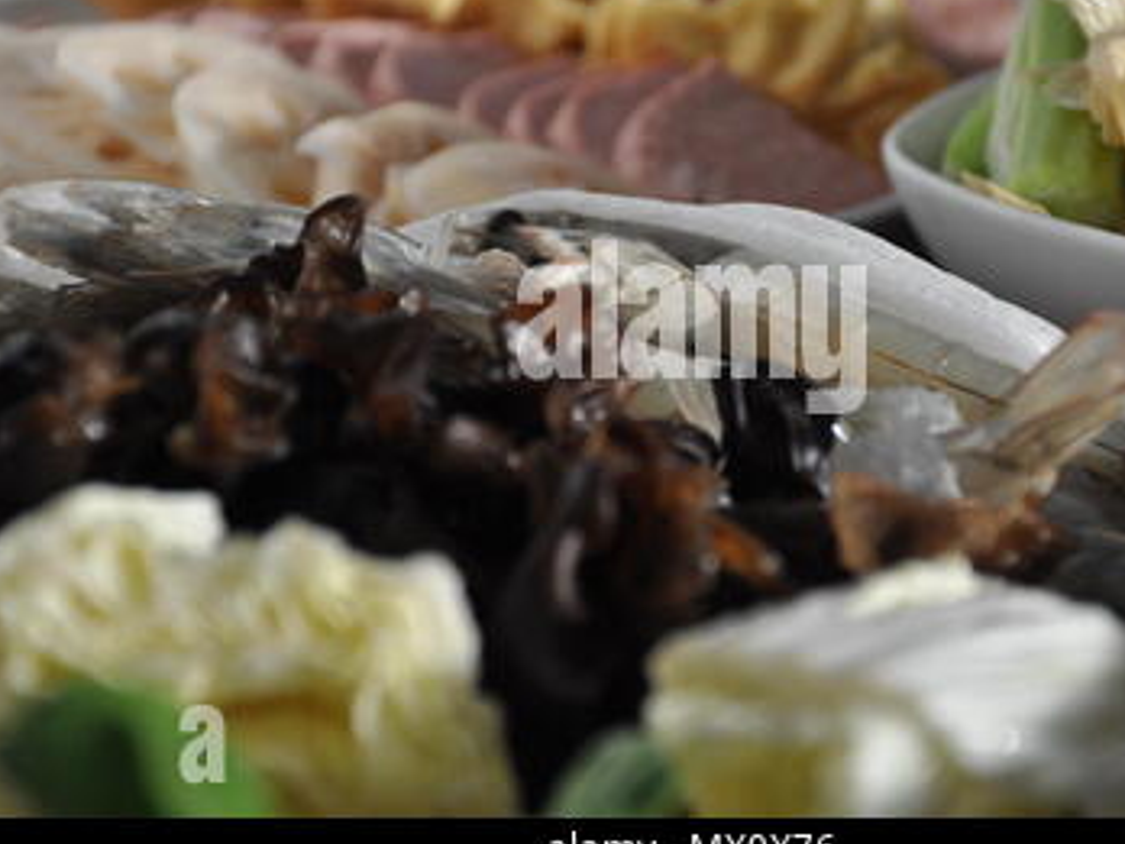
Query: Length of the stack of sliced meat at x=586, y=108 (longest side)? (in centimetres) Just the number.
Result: 19.4
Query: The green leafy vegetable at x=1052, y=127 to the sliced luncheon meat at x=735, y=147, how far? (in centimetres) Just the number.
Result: 15.2
